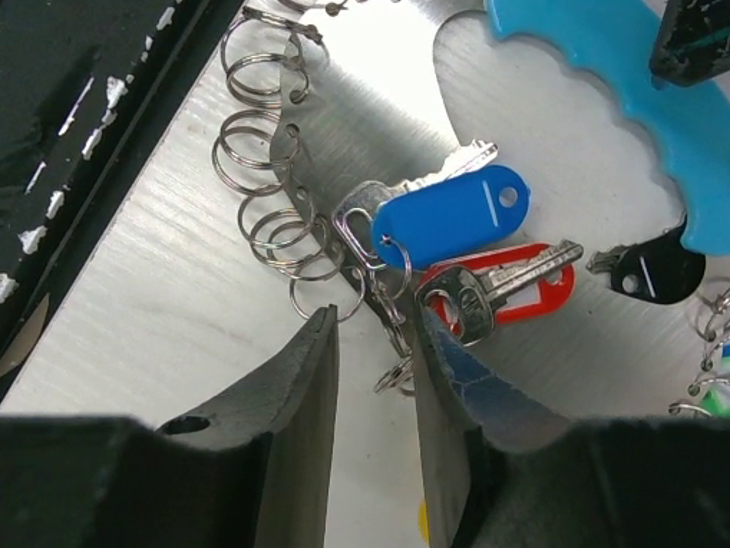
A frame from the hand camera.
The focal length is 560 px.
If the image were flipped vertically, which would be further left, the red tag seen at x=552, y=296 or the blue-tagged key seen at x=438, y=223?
the blue-tagged key
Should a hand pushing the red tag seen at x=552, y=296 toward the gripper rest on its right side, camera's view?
yes
